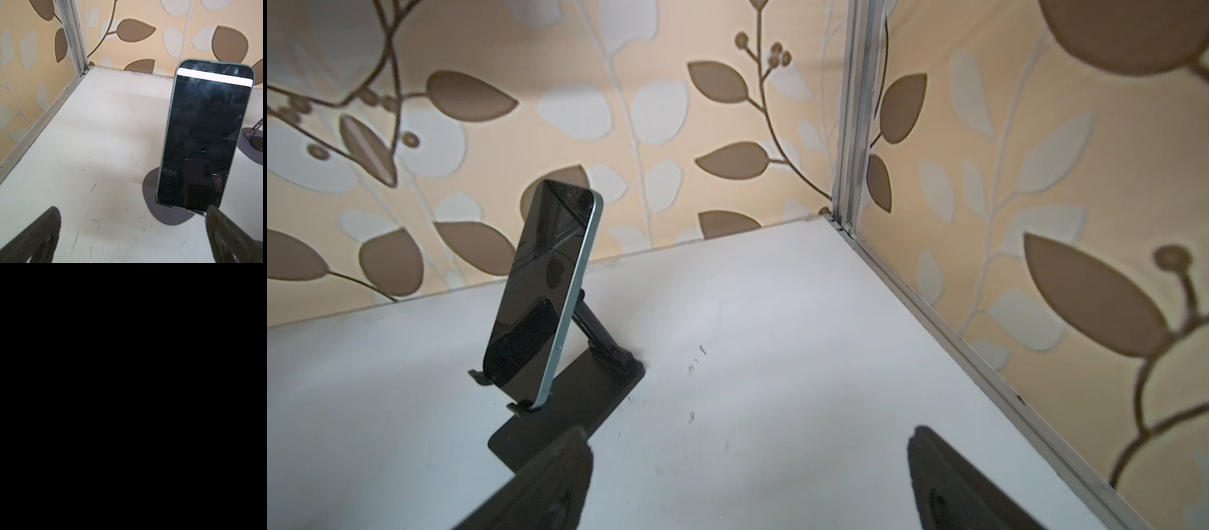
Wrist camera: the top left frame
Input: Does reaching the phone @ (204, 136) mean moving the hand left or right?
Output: Right
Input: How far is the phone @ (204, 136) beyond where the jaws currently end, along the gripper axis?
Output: 0.067 meters
